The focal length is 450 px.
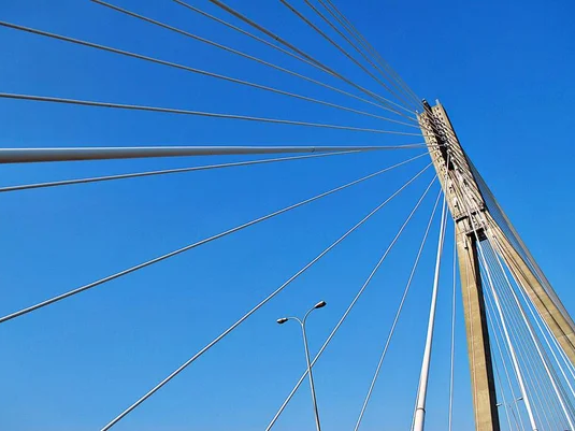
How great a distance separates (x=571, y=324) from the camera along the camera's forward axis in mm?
12371

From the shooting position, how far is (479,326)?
1116 centimetres

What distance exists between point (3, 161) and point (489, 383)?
36.2 ft

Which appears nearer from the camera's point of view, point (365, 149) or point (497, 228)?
point (365, 149)

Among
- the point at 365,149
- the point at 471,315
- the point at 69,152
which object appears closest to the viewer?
the point at 69,152

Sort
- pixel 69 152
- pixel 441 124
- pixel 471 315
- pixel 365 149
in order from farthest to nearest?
pixel 441 124 > pixel 471 315 > pixel 365 149 > pixel 69 152

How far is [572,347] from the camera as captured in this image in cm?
1145

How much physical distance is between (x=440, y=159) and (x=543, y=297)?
186 inches

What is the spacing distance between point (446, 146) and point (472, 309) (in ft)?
16.7

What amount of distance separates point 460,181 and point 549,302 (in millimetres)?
4043

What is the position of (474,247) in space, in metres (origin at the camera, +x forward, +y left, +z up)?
(12.75, -5.30, -0.91)

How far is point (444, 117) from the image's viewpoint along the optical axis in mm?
15619

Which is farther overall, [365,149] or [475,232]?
[475,232]

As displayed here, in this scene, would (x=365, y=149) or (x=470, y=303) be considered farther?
(x=470, y=303)

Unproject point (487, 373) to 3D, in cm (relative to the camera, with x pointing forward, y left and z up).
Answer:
(1051, -467, -369)

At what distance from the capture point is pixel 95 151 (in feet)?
9.71

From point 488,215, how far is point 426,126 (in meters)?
3.21

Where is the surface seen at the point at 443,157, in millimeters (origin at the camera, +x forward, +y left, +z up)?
(13695, -4748, 1770)

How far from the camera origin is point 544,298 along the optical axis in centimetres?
1192

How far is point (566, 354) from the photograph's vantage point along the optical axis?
11.5 metres

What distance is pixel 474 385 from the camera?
10758mm

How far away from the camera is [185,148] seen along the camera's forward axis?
387cm

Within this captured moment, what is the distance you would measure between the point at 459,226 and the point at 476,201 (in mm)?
858
